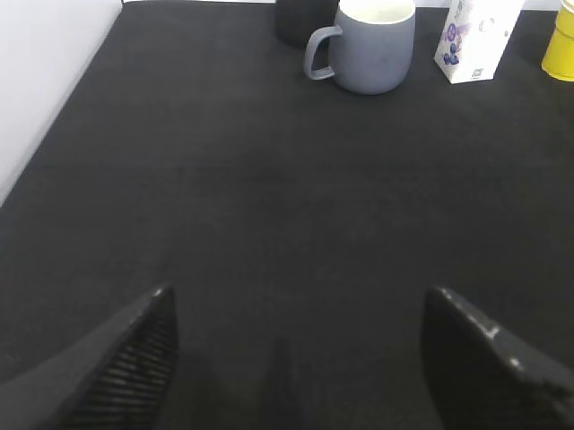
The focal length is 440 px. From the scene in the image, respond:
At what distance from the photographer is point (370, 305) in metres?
0.306

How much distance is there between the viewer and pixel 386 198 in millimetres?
374

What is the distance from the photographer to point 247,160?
405 mm

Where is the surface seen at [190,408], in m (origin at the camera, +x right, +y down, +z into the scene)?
(-0.057, 0.123, 0.262)

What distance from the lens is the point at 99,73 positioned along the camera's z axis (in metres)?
0.502

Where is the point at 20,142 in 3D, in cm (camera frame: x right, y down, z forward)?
(-24.8, -5.3, 41.4)

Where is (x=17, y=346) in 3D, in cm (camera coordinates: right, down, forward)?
(-17.4, 9.5, 28.7)

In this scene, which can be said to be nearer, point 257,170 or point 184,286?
point 184,286

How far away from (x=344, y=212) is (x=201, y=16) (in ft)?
1.262

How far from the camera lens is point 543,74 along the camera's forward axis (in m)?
0.504

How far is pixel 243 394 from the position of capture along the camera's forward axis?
0.267 metres

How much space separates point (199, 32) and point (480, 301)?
456 mm

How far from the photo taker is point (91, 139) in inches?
16.76

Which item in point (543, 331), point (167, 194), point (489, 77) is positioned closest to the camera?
point (543, 331)

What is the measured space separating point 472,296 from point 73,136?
37.8 centimetres

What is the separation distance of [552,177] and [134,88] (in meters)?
0.422

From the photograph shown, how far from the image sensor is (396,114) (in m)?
0.453

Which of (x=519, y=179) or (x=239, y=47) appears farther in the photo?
(x=239, y=47)

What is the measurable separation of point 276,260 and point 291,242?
20 millimetres

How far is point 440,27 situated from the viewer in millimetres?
577

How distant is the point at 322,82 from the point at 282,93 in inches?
1.92

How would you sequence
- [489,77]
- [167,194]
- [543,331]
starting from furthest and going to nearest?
[489,77], [167,194], [543,331]

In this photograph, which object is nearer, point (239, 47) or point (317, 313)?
point (317, 313)
